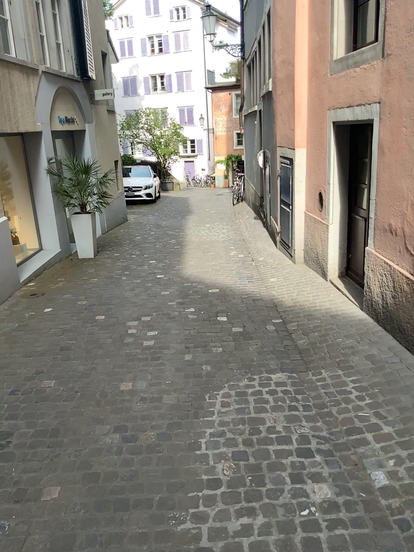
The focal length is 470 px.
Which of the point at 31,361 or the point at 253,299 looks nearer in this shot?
the point at 31,361

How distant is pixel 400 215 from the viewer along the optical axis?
337 cm

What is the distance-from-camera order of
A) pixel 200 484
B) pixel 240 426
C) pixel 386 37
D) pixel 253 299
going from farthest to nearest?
pixel 253 299 > pixel 386 37 > pixel 240 426 > pixel 200 484

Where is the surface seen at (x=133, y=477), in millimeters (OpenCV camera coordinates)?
(-360, 986, 2324)

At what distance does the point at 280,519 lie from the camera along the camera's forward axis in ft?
6.68

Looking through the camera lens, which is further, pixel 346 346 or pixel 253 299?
pixel 253 299

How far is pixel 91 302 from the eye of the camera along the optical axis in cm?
500

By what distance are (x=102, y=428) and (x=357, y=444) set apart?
4.64 feet

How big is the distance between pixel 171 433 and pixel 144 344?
1.32 metres

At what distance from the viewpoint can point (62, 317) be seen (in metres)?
4.56

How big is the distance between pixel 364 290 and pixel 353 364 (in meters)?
1.03

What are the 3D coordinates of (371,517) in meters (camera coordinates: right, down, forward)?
(0.70, 1.03, 2.03)

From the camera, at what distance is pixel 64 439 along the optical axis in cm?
263

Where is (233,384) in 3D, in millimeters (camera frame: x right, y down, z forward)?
(179, 732, 3200)

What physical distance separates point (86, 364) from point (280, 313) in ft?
6.14

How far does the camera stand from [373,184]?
12.3ft

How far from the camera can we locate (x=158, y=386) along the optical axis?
320cm

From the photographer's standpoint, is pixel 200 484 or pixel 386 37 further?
pixel 386 37

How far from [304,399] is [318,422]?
0.82 feet

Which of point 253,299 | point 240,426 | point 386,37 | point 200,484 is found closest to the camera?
point 200,484

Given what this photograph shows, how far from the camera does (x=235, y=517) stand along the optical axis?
6.77 feet

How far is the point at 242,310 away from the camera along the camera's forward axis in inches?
181

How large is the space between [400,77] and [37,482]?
3.29m
